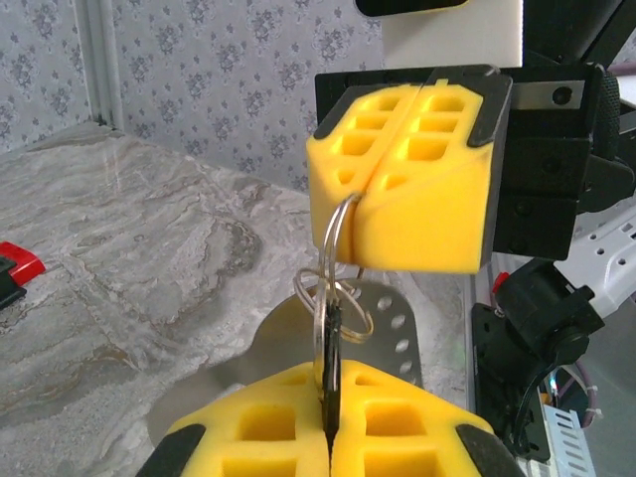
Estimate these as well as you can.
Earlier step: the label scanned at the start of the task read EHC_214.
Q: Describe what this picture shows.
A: Yellow robot gripper fingers are around some metal rings above a marbled tabletop, with black and white robot arm parts on the right and floral wallpaper behind.
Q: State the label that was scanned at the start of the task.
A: EHC_214
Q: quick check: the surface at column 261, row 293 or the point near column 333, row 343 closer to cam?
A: The point near column 333, row 343
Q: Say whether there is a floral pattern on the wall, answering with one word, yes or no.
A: Yes
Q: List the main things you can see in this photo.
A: Yellow gripper fingers, metal rings, a flat grey metal object with holes, a marbled tabletop, a red and black item, robot arm parts and floral wallpaper.
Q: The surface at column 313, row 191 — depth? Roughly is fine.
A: 0.10 meters
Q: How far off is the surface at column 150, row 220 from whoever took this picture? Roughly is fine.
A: 0.54 meters
